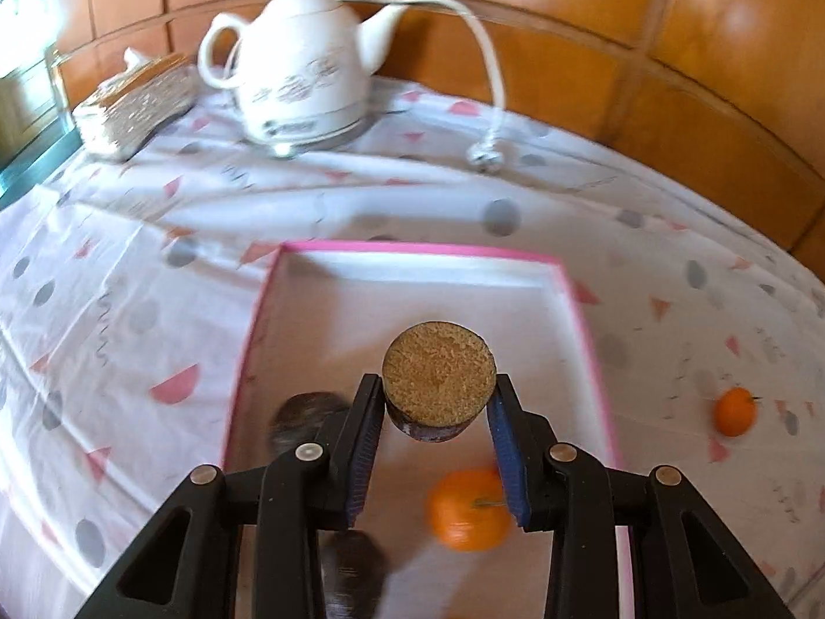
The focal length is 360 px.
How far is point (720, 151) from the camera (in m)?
0.325
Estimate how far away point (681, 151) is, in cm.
35.1
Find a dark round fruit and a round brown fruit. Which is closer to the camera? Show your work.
Dark round fruit: pixel (303, 420), depth ≈ 14.4 cm
Round brown fruit: pixel (438, 379), depth ≈ 10.5 cm
Compare the depths: 10.5 < 14.4
Closer to the camera: round brown fruit
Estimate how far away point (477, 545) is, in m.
0.124
